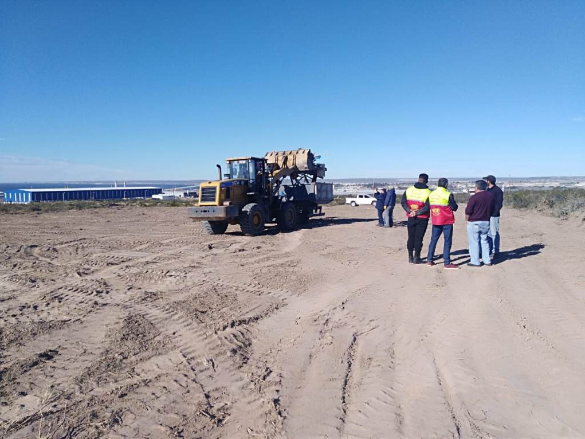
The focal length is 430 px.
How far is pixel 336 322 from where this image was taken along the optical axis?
5503mm

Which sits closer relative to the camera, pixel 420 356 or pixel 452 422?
pixel 452 422

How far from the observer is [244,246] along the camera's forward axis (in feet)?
41.1

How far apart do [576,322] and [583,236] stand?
937 centimetres

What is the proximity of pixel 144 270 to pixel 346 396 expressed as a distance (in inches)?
256

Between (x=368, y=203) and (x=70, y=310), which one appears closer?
(x=70, y=310)

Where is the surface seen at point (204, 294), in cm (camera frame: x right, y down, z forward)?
(-144, 122, 705)

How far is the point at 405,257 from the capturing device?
10.00 m

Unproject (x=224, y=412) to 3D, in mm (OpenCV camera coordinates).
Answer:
(-549, 1565, 3494)

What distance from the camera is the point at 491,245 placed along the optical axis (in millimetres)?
9169

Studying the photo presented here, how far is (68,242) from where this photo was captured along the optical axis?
1361 cm

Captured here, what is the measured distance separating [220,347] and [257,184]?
37.2 ft

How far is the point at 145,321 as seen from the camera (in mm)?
5669

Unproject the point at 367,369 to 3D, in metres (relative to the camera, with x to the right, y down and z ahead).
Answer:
(0.73, 1.45, 4.16)

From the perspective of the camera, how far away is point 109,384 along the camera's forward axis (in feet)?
12.9

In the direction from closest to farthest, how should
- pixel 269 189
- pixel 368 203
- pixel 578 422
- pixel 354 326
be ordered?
1. pixel 578 422
2. pixel 354 326
3. pixel 269 189
4. pixel 368 203

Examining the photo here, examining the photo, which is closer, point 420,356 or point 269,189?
point 420,356

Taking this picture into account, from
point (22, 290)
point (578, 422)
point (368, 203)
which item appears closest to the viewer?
point (578, 422)

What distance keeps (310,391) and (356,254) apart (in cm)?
704

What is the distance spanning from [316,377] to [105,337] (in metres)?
2.68

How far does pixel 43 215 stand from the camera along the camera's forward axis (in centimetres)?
2837

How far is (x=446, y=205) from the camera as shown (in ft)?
27.3

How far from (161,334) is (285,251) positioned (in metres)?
6.57
